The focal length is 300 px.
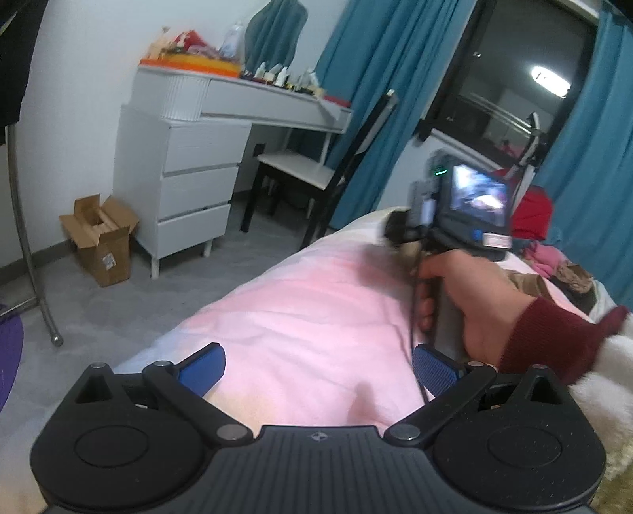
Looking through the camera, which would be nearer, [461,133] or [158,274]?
[158,274]

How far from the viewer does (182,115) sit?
0.733 metres

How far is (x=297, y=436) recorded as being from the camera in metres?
0.059

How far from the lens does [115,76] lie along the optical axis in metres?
0.669

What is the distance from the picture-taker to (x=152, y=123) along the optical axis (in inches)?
29.38

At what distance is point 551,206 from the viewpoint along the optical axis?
1030mm

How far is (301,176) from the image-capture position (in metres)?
1.333

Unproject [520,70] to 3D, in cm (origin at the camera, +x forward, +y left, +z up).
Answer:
(119.3, -128.5, 131.8)

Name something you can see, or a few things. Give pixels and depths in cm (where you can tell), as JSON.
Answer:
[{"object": "cardboard box", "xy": [103, 237], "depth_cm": 80.2}, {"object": "dark red sleeve", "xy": [554, 340]}, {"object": "white dresser", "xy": [186, 178], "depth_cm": 88.7}, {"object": "bed", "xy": [317, 316], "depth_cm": 27.1}, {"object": "dark chair", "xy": [317, 170], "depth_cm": 148.7}, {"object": "dark window", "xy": [514, 71]}]

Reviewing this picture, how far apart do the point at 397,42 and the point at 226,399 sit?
6.467ft

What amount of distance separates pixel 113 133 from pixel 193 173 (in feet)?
1.432

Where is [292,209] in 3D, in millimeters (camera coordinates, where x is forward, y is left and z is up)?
(1937, 178, 451)

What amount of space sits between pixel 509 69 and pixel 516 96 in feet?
0.638

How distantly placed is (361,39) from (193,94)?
4.370ft

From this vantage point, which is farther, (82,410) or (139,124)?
(139,124)

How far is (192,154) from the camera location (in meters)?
0.842

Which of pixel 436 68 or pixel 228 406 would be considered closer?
pixel 228 406

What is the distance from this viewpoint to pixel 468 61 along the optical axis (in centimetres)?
133.7
